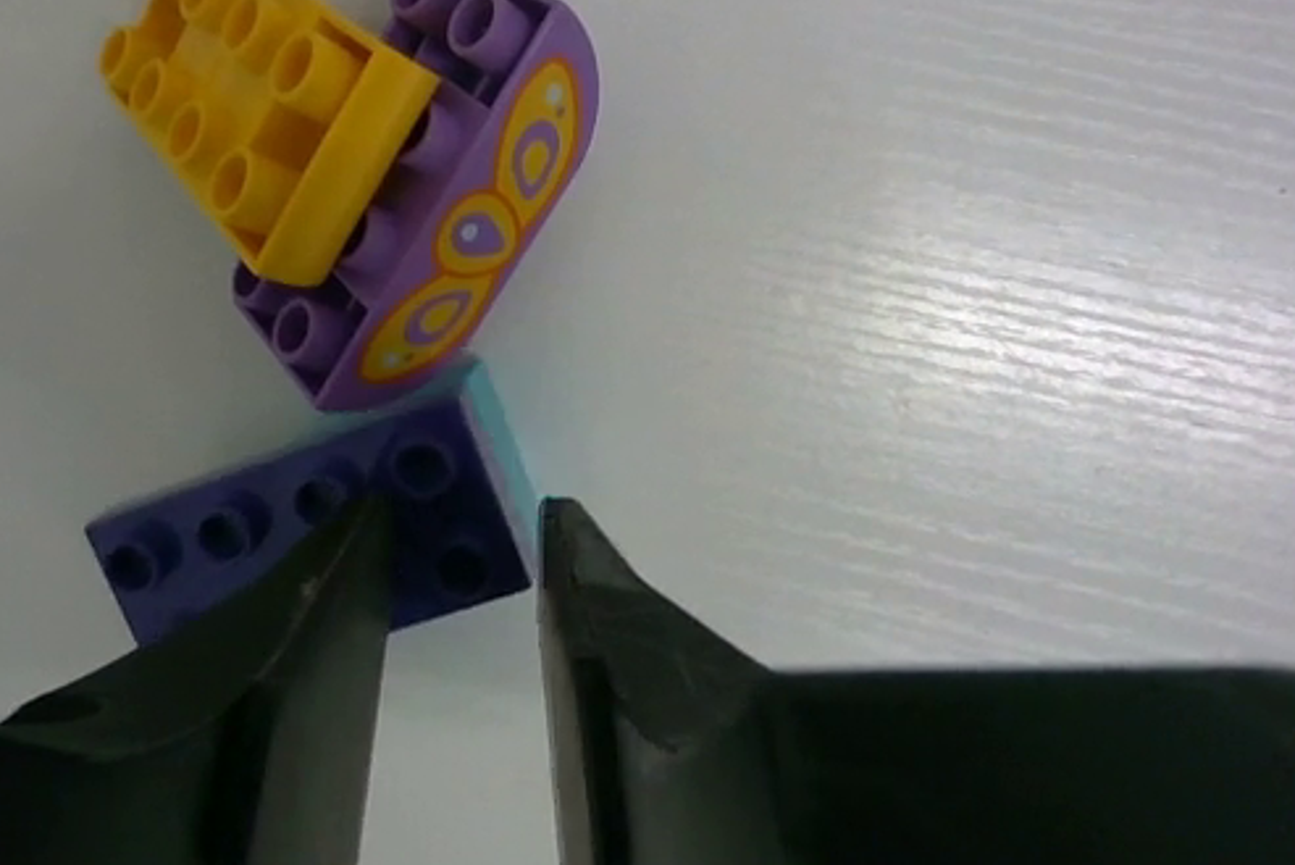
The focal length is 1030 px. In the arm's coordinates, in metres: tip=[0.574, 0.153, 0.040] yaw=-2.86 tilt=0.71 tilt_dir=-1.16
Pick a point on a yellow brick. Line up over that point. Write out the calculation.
Yellow brick: at (245, 98)
Where the gripper would land: (460, 516)
Offset right in the image ~ -0.026 m
Offset up in the image ~ 0.058 m
Image right, in the arm's axes = (cos(yaw), sin(yaw)) = (cos(-2.86), sin(-2.86)) = (-0.961, -0.278)
Image up, in the arm's axes = (-sin(yaw), cos(yaw)) = (0.278, -0.961)
Move = offset right * image right + offset up * image up = -0.026 * (-0.961, -0.278) + 0.058 * (0.278, -0.961) = (0.041, -0.049) m
Target = tip + move = (0.574, 0.153) + (0.041, -0.049) = (0.615, 0.104) m
Distance to move = sqrt(0.041**2 + (-0.049)**2) = 0.064 m
Lined up already (within 0.02 m)? 0.064 >= 0.02, so no
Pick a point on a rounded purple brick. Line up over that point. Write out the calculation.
Rounded purple brick: at (466, 222)
Where the gripper would land: (460, 516)
Offset right in the image ~ 0.002 m
Offset up in the image ~ 0.042 m
Image right, in the arm's axes = (cos(yaw), sin(yaw)) = (cos(-2.86), sin(-2.86)) = (-0.961, -0.278)
Image up, in the arm's axes = (-sin(yaw), cos(yaw)) = (0.278, -0.961)
Move = offset right * image right + offset up * image up = 0.002 * (-0.961, -0.278) + 0.042 * (0.278, -0.961) = (0.010, -0.041) m
Target = tip + move = (0.574, 0.153) + (0.010, -0.041) = (0.584, 0.112) m
Distance to move = sqrt(0.010**2 + (-0.041)**2) = 0.042 m
Lined up already (within 0.02 m)? 0.042 >= 0.02, so no
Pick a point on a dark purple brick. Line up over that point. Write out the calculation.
Dark purple brick: at (245, 535)
Where the gripper would land: (460, 516)
Offset right in the image ~ -0.031 m
Offset up in the image ~ -0.003 m
Image right, in the arm's axes = (cos(yaw), sin(yaw)) = (cos(-2.86), sin(-2.86)) = (-0.961, -0.278)
Image up, in the arm's axes = (-sin(yaw), cos(yaw)) = (0.278, -0.961)
Move = offset right * image right + offset up * image up = -0.031 * (-0.961, -0.278) + (-0.003) * (0.278, -0.961) = (0.029, 0.012) m
Target = tip + move = (0.574, 0.153) + (0.029, 0.012) = (0.603, 0.165) m
Distance to move = sqrt(0.029**2 + 0.012**2) = 0.031 m
Lined up already (within 0.02 m)? 0.031 >= 0.02, so no
